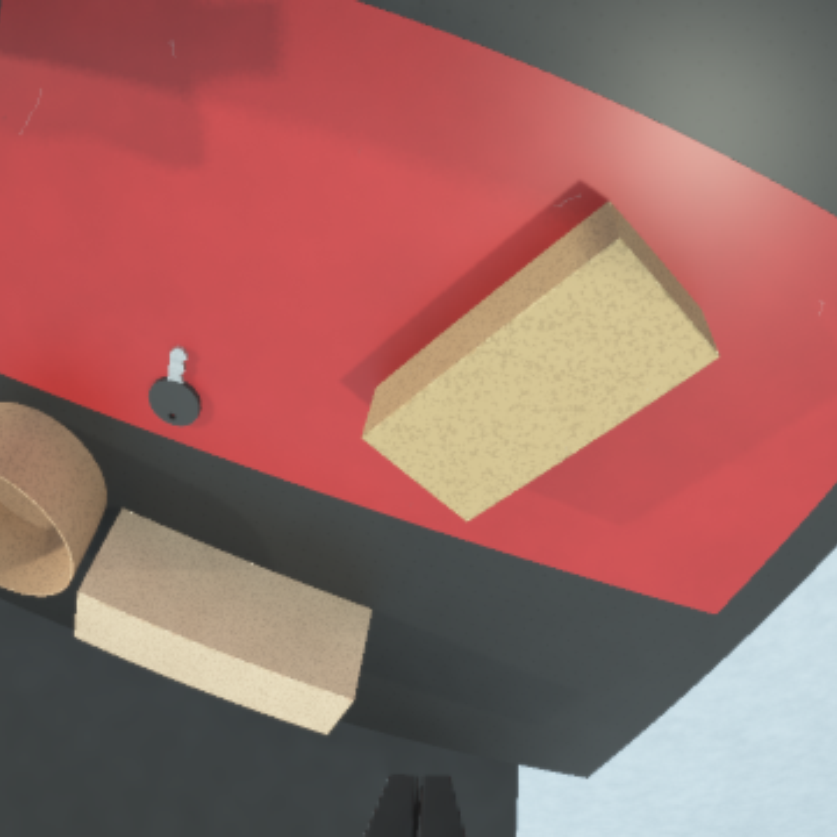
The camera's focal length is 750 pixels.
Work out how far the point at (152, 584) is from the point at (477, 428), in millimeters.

Around 204 mm

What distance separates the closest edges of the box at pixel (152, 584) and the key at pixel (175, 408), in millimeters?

Around 80 mm

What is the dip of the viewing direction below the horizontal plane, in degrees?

Around 52°

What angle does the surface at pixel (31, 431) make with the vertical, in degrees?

Around 4°

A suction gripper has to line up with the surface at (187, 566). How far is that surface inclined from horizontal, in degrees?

Around 90°

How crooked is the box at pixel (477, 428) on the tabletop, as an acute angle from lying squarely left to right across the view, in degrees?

Around 46°

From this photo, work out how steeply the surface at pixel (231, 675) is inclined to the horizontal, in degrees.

Around 0°

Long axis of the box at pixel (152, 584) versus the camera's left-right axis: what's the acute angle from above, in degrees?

Around 24°

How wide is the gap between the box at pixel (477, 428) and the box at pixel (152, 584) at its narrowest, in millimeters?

Around 127 mm

